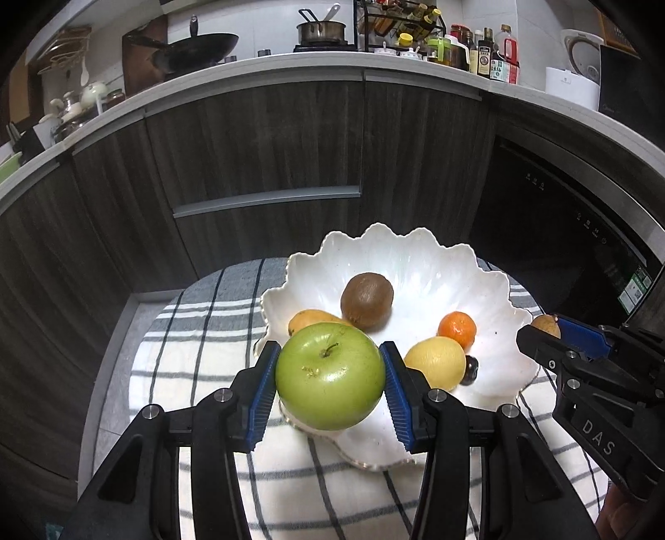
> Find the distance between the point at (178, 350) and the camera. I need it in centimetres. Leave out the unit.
27.4
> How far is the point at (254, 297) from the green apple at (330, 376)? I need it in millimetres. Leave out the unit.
270
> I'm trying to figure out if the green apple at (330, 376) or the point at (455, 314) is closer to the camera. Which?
green apple at (330, 376)
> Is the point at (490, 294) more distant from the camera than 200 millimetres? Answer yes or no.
yes
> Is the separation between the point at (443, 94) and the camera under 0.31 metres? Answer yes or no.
no
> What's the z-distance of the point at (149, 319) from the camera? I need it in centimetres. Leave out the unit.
89.5
